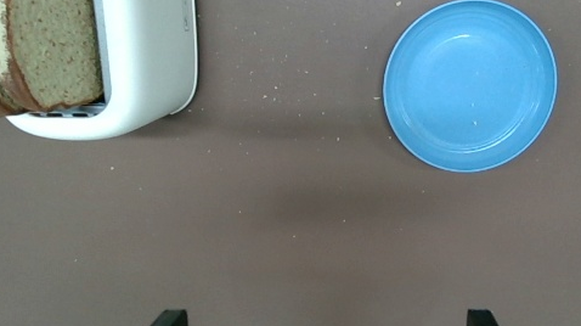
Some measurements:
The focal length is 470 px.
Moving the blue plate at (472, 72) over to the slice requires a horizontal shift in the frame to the left.
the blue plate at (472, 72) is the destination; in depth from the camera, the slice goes farther
